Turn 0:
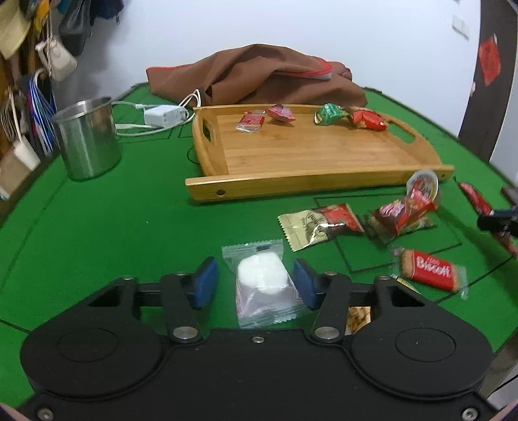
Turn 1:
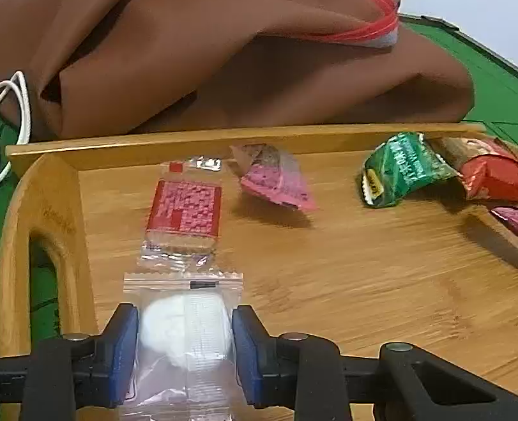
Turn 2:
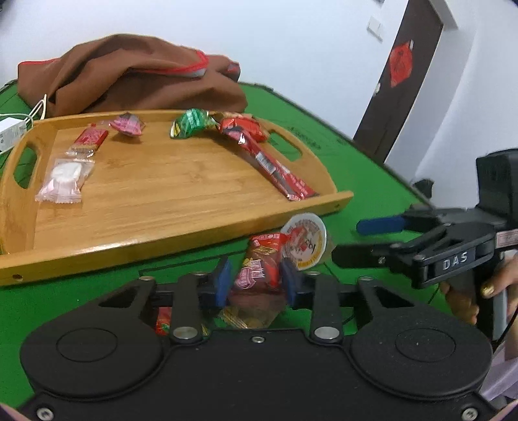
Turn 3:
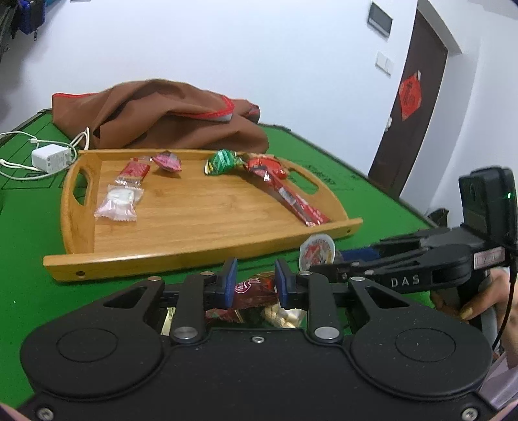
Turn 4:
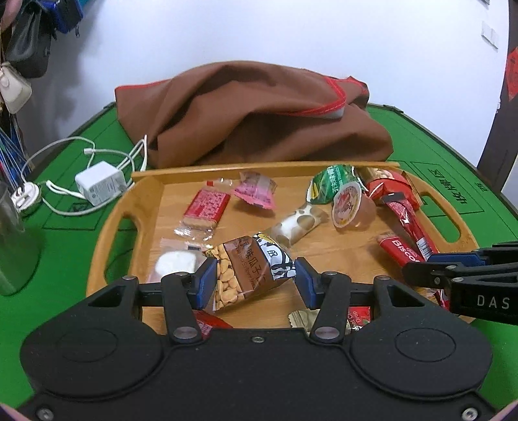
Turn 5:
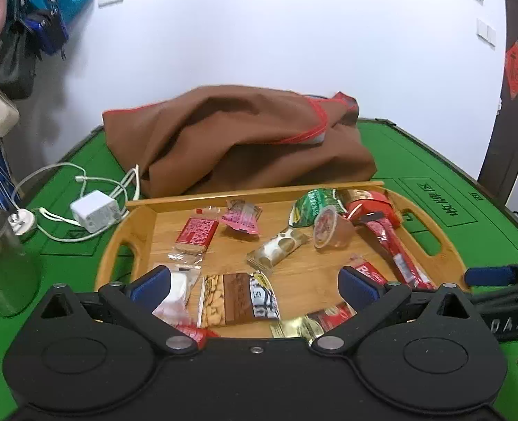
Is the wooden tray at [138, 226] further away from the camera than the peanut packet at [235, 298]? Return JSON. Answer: {"estimate": true}
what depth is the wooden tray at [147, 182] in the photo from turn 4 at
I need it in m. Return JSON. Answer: {"estimate_m": 0.258}
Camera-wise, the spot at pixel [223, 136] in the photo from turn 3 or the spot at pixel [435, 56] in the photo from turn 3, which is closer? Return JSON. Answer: {"estimate": "spot at pixel [223, 136] in the photo from turn 3"}
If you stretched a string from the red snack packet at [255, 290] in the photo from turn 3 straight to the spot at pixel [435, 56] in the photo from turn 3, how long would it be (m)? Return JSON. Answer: {"estimate_m": 2.511}
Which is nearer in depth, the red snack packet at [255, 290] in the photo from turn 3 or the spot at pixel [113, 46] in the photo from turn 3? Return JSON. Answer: {"estimate": "red snack packet at [255, 290] in the photo from turn 3"}
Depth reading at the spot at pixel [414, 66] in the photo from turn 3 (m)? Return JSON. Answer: {"estimate_m": 1.405}
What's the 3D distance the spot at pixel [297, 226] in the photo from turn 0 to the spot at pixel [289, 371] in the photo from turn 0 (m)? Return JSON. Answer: {"estimate_m": 0.163}
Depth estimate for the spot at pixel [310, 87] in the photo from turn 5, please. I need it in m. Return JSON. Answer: {"estimate_m": 0.741}
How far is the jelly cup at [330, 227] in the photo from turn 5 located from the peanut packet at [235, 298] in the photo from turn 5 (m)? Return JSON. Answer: {"estimate_m": 0.120}
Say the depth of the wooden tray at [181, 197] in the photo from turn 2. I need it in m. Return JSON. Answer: {"estimate_m": 0.217}
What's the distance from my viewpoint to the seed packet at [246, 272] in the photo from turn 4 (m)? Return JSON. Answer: {"estimate_m": 0.151}
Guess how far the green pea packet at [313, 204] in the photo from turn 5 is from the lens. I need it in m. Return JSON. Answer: {"estimate_m": 0.306}
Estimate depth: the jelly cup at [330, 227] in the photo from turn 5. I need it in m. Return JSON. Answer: {"estimate_m": 0.258}
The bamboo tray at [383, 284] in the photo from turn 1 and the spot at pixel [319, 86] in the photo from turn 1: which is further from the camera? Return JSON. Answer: {"estimate": "spot at pixel [319, 86] in the photo from turn 1"}
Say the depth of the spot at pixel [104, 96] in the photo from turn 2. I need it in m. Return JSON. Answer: {"estimate_m": 0.273}
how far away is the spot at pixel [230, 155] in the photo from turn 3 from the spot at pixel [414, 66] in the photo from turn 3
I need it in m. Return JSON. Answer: {"estimate_m": 1.951}
